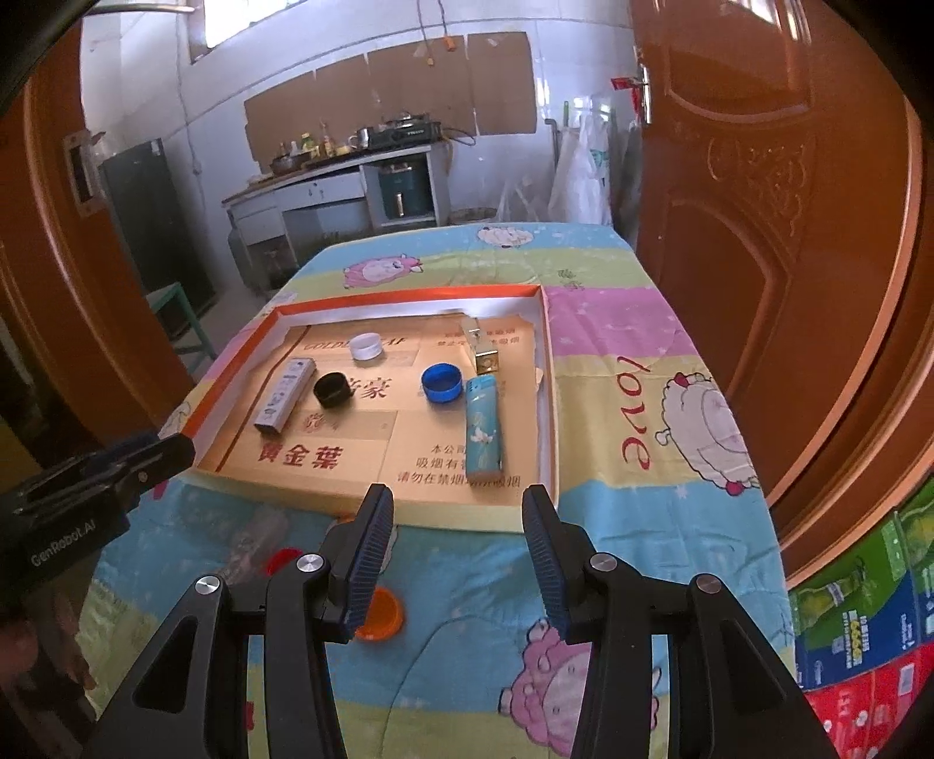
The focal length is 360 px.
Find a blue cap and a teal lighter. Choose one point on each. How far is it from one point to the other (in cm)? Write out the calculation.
Blue cap: pixel (442, 383), depth ≈ 27.1 cm
Teal lighter: pixel (484, 441), depth ≈ 22.3 cm
Gap in the image plane ≈ 4.8 cm
Depth gap = 27.1 − 22.3 = 4.8 cm
Distance = √(gap in the image plane² + depth gap²) = √(4.8² + 4.8²) = 6.8 cm
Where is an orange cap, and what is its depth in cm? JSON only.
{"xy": [384, 618], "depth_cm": 15.5}
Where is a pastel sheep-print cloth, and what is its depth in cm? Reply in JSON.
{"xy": [659, 480], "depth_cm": 20.0}
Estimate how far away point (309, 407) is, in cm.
28.3
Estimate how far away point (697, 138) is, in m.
0.462
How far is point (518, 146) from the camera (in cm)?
161.6
